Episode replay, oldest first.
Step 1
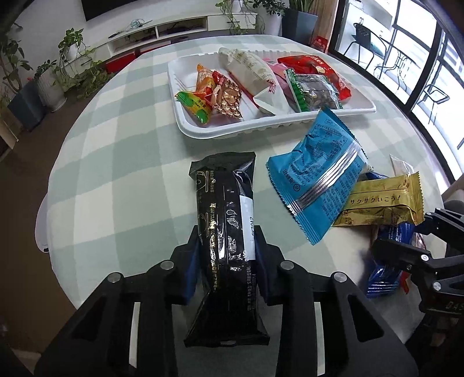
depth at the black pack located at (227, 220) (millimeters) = 98
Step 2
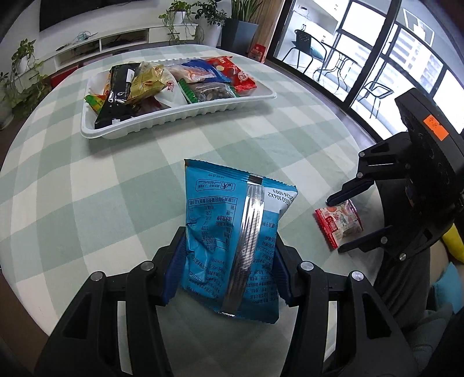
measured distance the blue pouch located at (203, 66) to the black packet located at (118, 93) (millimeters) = 146
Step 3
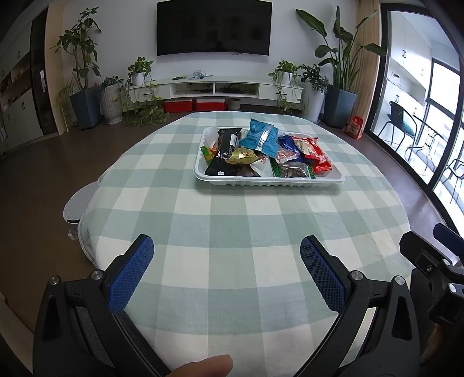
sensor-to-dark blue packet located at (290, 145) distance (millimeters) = 344
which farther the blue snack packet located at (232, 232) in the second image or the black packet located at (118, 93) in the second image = black packet
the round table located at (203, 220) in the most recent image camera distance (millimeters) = 237
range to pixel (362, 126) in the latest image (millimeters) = 1743
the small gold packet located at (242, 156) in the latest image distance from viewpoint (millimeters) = 278
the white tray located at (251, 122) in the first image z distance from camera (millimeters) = 143
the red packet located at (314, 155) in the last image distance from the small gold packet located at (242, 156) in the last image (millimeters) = 158
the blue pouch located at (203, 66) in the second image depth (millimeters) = 240
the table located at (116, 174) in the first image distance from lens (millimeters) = 153
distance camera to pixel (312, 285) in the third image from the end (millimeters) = 66
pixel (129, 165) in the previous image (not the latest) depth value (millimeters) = 152
